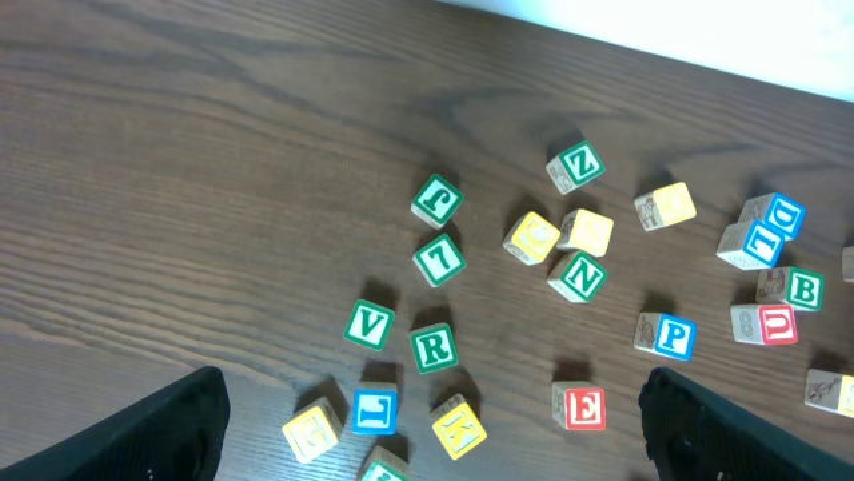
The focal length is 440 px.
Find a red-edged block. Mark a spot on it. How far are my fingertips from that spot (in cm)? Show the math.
Where the fingertips would meet: at (425, 394), depth: about 9.5 cm
Red-edged block: at (775, 314), depth: about 34.1 cm
Forward = object depth - fingertip depth = 34.1 - 9.5 = 24.6 cm
Right of the fingertips: about 27.6 cm
Down from the fingertips: about 2.5 cm
Distance = sqrt(forward^2 + right^2 + down^2) = sqrt(24.6^2 + 27.6^2 + 2.5^2) = 37.1 cm
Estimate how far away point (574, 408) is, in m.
0.320
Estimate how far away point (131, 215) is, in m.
0.346
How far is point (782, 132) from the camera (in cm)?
39.9
